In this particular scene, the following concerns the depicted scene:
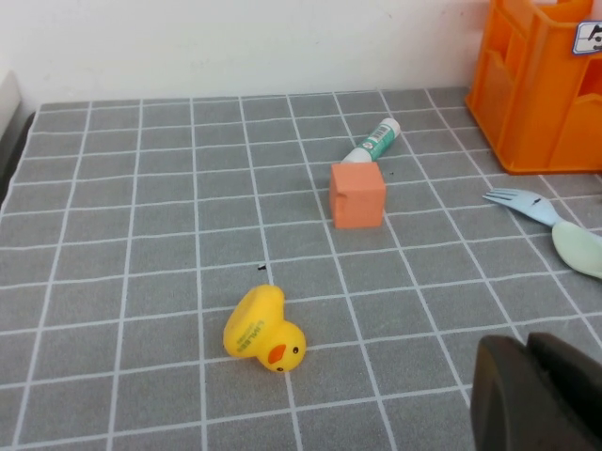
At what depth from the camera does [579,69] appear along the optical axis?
1.419ft

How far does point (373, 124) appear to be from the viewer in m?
0.572

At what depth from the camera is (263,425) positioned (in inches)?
12.45

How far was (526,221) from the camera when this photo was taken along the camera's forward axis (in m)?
0.454

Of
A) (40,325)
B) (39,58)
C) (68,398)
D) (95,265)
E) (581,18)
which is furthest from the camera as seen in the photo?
(39,58)

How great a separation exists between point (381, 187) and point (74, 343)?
0.778 feet

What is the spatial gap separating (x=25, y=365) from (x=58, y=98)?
35.4cm

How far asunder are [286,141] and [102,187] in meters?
0.174

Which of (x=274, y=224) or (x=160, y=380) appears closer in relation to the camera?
(x=160, y=380)

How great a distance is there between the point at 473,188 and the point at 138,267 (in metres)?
0.283

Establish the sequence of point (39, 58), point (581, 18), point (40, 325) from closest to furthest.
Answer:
point (40, 325) → point (581, 18) → point (39, 58)

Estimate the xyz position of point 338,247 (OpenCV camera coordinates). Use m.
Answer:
(0.031, 0.011, 0.429)

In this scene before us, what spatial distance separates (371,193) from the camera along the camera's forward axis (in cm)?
42.5

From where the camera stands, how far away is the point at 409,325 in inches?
14.61

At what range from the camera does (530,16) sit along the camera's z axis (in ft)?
1.460

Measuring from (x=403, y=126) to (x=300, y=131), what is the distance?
0.337ft

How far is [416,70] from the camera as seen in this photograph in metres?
0.622

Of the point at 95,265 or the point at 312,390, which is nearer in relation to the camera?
the point at 312,390

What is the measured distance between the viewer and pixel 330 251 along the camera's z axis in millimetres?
426

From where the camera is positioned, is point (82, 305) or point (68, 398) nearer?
point (68, 398)

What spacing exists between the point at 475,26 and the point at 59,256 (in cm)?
46.2

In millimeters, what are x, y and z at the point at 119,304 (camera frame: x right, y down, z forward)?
(-120, 48, 384)

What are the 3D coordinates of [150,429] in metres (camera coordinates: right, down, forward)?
(-0.081, 0.108, 0.314)
